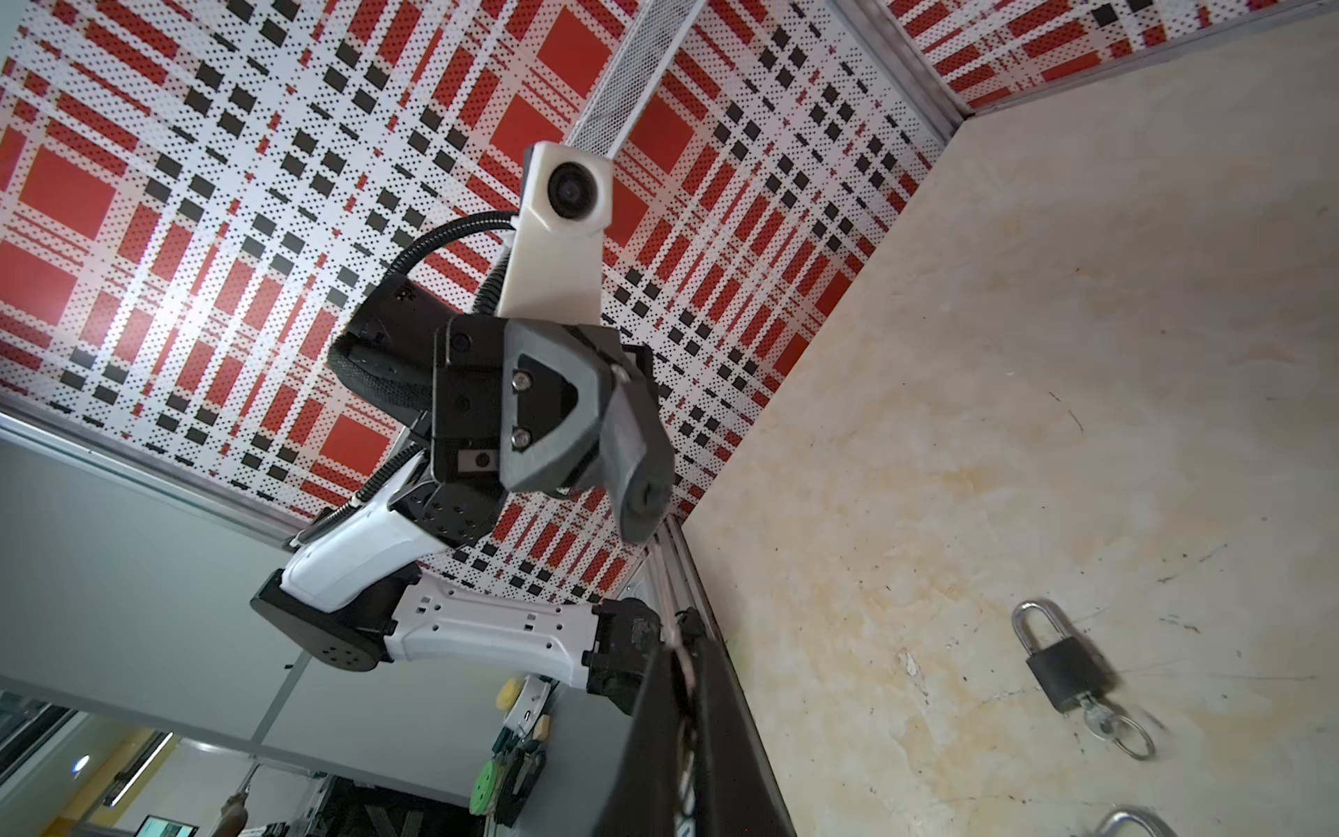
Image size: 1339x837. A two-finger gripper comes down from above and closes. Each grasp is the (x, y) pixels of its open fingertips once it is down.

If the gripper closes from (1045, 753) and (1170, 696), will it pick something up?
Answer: No

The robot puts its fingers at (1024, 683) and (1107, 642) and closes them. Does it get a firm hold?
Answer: Yes

